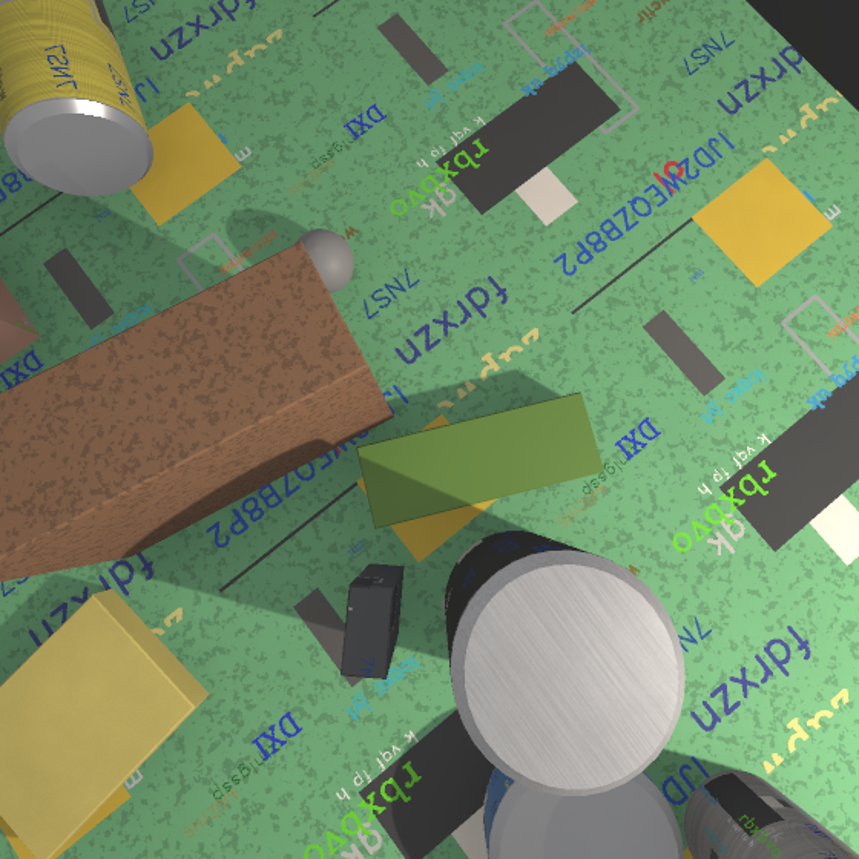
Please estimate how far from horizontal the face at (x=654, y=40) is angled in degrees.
0°
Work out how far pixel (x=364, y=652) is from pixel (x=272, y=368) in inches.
4.5 inches
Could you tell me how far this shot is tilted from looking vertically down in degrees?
8°
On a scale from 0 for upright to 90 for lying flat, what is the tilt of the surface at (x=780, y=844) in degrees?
1°
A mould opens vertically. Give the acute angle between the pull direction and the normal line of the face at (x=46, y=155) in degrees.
90°
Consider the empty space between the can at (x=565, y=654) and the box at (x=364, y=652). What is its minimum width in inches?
0.9 inches
